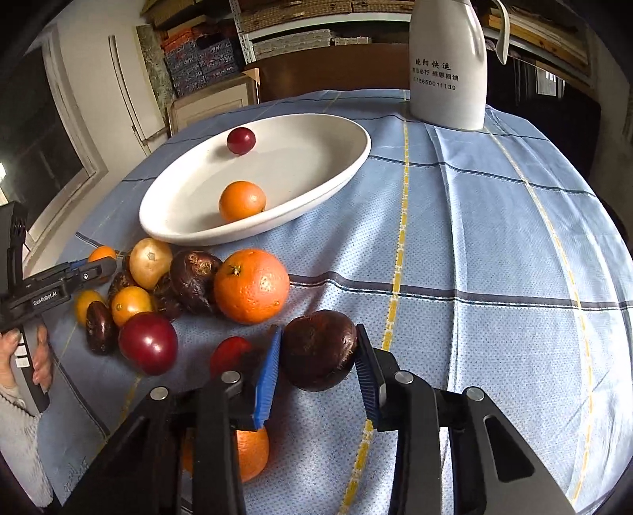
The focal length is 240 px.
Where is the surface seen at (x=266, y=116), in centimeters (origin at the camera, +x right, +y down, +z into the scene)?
(-11.4, -33.7, 44.9)

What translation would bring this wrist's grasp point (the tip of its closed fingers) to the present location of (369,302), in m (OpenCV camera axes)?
(0.030, -0.017, 0.015)

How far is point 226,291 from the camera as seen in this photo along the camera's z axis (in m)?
0.125

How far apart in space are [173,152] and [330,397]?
566 millimetres

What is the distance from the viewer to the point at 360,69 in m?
0.827

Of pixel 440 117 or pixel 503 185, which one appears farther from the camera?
pixel 440 117

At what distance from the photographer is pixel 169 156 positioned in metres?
0.419

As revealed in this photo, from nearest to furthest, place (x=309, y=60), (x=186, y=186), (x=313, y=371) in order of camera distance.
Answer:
(x=313, y=371), (x=186, y=186), (x=309, y=60)

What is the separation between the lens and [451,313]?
0.128m

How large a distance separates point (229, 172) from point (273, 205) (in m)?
0.111

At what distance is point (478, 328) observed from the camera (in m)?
0.119

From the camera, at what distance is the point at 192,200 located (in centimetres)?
24.9

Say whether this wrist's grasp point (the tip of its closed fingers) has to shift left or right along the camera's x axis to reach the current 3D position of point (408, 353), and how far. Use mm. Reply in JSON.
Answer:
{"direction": "right", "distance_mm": 47}

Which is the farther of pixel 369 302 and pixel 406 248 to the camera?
pixel 406 248

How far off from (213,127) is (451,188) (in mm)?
558

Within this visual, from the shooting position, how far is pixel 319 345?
0.098m

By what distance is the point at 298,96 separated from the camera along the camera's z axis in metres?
0.513

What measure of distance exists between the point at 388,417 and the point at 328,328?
4.9 centimetres

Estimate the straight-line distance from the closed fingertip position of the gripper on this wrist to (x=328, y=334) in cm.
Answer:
3.1

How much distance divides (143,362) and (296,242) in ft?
0.456

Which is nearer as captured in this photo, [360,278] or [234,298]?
[234,298]

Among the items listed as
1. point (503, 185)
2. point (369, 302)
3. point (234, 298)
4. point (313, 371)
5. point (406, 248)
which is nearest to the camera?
point (313, 371)

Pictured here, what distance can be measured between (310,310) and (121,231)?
31.5 cm

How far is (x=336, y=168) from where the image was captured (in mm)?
227

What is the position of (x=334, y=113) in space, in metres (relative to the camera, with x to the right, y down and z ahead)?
(0.029, -0.293, 0.390)

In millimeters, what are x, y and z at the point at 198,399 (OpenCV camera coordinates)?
(-40, 42, 65)

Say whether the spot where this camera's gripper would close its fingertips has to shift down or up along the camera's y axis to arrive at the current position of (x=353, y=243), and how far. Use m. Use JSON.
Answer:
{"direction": "up", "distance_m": 0.055}
